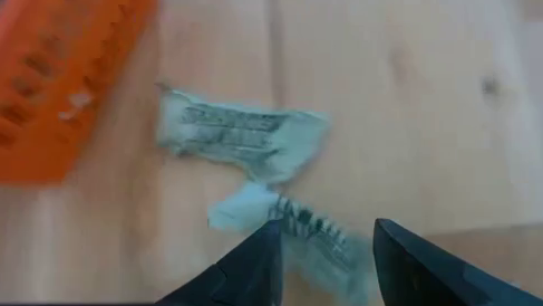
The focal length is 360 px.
<question>sideways offset the small pale green paper sachet located at column 313, row 240 vs gripper</question>
<answer>Probably 0.2 inches left.</answer>
